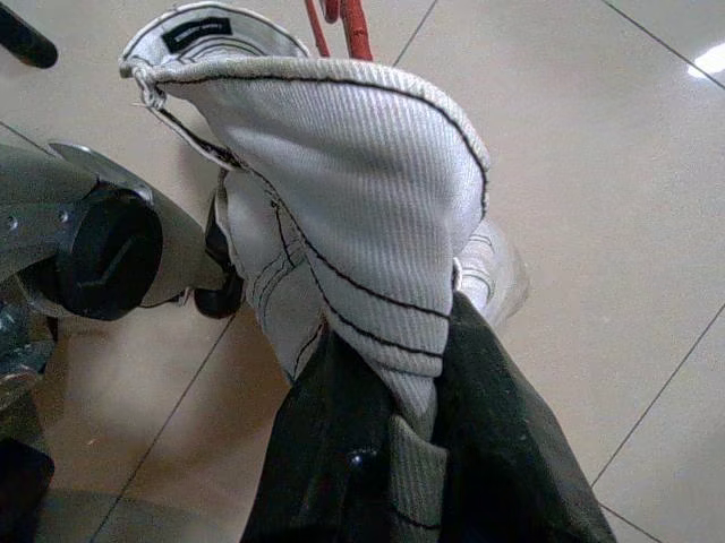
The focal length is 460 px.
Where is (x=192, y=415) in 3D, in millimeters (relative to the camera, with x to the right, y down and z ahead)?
(-244, 214, 648)

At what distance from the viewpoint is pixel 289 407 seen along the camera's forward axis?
6.3 centimetres

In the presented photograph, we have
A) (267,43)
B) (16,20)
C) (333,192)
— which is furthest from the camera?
(16,20)

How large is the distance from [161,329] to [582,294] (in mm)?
603

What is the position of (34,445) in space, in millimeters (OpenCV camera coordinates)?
(-480, 262, 664)

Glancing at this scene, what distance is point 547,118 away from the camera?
2.044 ft

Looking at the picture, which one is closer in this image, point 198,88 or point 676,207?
point 198,88

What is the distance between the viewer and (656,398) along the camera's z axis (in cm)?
67.8

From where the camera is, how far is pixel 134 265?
0.301 meters

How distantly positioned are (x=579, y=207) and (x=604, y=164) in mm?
68

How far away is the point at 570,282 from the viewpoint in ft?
2.144

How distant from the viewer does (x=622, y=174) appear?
0.638 meters

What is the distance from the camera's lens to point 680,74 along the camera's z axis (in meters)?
0.626

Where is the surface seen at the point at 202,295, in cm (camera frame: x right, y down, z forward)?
(-21.1, 3.9, 59.7)

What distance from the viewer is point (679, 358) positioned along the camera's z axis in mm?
672

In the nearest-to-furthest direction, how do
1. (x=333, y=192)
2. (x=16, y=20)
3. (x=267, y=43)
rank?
(x=333, y=192) → (x=267, y=43) → (x=16, y=20)

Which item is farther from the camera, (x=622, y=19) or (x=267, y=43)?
(x=622, y=19)

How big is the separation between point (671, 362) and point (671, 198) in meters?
0.243

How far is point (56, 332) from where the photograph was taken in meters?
0.616

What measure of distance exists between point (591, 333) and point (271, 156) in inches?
27.60

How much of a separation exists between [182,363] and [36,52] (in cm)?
45.2

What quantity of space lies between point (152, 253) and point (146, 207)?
0.107 ft
